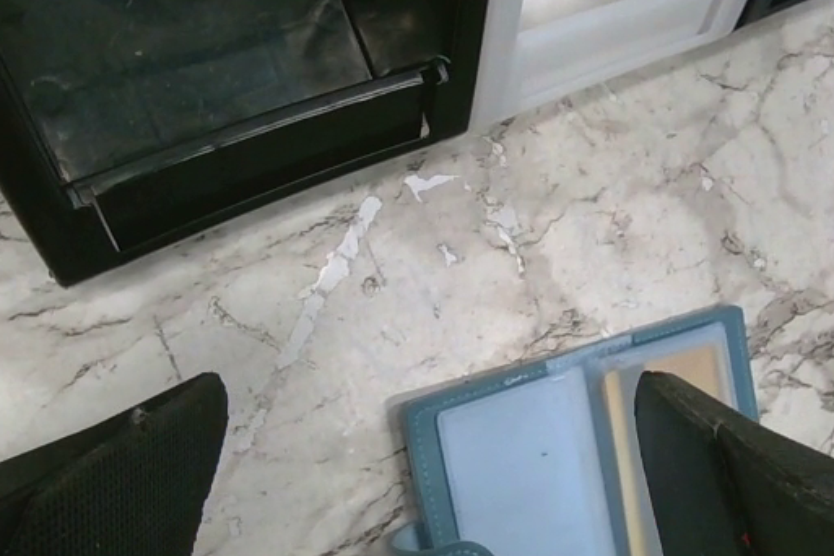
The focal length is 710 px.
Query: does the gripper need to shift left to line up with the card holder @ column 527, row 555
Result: nope
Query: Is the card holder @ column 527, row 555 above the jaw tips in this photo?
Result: nope
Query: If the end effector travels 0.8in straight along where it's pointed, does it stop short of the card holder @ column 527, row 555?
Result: nope
